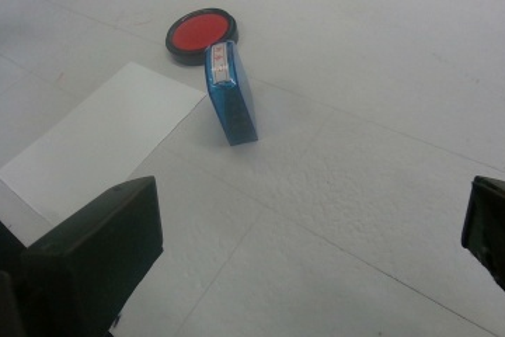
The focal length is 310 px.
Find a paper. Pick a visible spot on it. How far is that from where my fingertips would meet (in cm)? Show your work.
Where the fingertips would meet: pixel (306, 185), depth ≈ 11.2 cm
Paper: pixel (86, 156), depth ≈ 24.3 cm
Forward = object depth − fingertip depth = 24.3 − 11.2 = 13.1 cm
Right of the fingertips ≈ -16.6 cm
Down from the fingertips ≈ -1.6 cm
Total distance = √(forward² + right² + down²) = √(13.1² + (-16.6)² + (-1.6)²) = 21.2 cm
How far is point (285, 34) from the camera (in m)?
0.29
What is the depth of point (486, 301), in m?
0.15
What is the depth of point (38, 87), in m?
0.30
